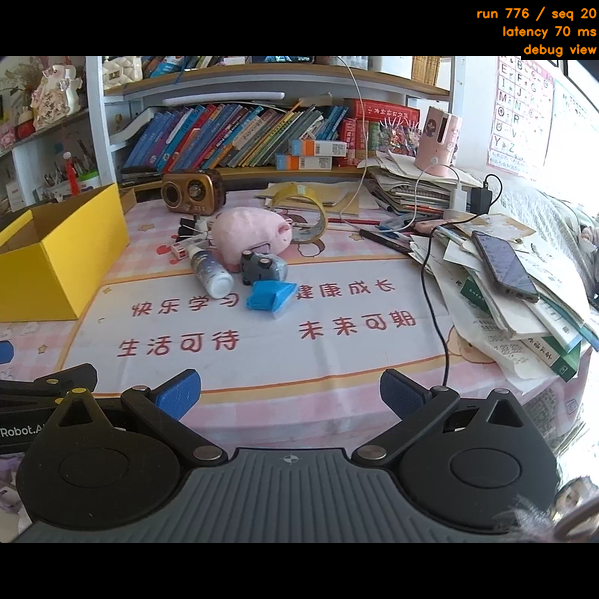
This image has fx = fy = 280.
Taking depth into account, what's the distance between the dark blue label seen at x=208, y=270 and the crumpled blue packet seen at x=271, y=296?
Straight line: 8.7 cm.
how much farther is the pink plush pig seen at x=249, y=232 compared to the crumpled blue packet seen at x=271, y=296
4.8 cm behind.
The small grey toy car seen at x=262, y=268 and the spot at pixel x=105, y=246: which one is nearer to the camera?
That would be the small grey toy car seen at x=262, y=268.
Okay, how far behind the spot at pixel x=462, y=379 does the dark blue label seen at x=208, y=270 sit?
8.2 cm behind.
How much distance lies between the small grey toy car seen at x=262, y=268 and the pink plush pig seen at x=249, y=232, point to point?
6.3 cm
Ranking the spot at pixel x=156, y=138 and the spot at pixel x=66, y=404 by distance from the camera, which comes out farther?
It would be the spot at pixel x=156, y=138.
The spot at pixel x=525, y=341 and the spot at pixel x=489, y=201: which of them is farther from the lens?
Looks like the spot at pixel x=489, y=201.
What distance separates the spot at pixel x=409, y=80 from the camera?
50.1 cm, roughly.
